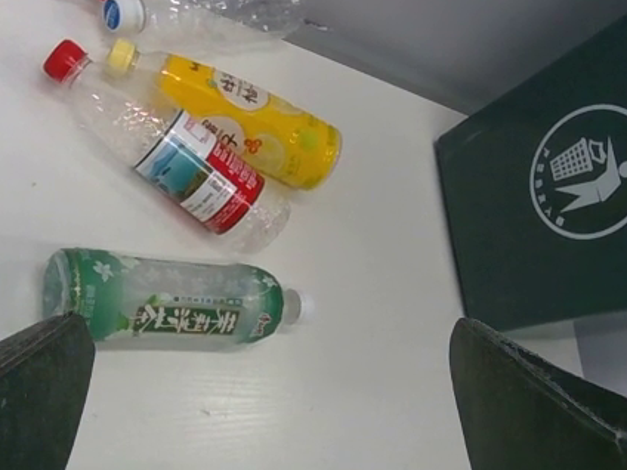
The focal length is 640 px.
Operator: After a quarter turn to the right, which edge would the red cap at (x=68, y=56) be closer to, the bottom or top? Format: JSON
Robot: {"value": "top"}
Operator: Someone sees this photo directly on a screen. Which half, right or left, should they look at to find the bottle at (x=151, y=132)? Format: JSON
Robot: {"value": "left"}
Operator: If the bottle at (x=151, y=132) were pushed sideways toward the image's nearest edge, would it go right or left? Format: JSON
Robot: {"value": "left"}
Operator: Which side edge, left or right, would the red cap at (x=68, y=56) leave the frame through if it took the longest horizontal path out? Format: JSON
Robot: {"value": "right"}
